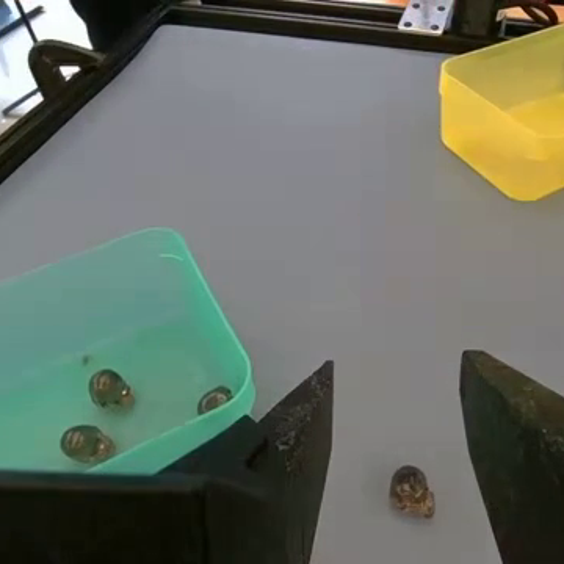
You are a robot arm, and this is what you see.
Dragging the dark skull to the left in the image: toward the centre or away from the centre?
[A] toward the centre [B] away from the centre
[A]
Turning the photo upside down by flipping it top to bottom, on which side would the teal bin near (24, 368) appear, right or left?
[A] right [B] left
[B]
